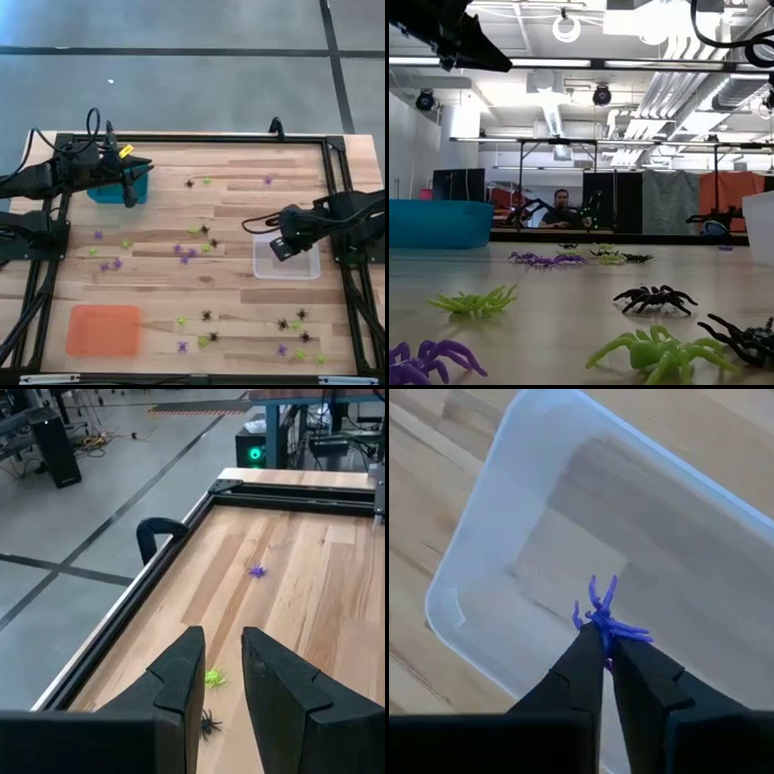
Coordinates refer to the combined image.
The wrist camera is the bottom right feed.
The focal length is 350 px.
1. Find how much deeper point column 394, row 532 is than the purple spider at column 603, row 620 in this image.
Approximately 138 millimetres.
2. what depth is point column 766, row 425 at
Approximately 160 millimetres.
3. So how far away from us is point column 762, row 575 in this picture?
Approximately 177 millimetres.
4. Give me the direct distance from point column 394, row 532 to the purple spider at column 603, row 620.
Approximately 203 millimetres.
